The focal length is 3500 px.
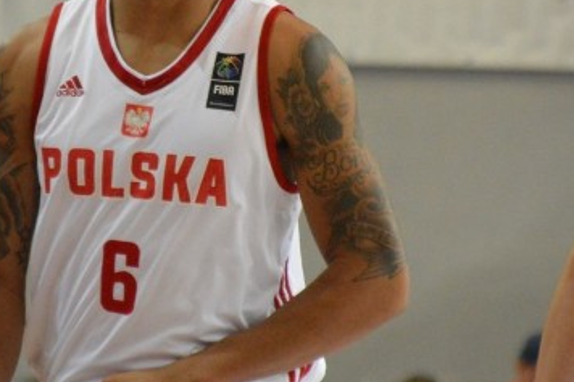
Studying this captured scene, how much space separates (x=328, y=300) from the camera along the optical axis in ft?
26.2

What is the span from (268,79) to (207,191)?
0.31 m

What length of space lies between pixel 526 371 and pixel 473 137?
4145mm

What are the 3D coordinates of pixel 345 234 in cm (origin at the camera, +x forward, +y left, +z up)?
(807, -14, -10)

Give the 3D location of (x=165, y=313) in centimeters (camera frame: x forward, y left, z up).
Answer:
(812, 28, -28)

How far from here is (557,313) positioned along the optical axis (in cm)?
623

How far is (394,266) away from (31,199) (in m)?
0.97

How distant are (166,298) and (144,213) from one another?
22cm

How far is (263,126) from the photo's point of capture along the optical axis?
26.9 ft

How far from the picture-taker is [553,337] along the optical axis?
6233mm

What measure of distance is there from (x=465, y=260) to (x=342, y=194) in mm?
15124

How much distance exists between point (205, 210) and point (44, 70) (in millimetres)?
702

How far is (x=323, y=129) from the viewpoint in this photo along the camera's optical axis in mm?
8047

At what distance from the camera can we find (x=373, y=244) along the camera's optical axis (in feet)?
26.5

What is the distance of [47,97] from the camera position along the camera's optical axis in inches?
335

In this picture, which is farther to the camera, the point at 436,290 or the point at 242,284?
the point at 436,290

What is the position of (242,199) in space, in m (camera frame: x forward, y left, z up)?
(8.15, 0.10, -0.02)

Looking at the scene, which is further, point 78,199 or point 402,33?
point 402,33

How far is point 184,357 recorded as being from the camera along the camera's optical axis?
8064 millimetres

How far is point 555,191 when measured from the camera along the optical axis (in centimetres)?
2318
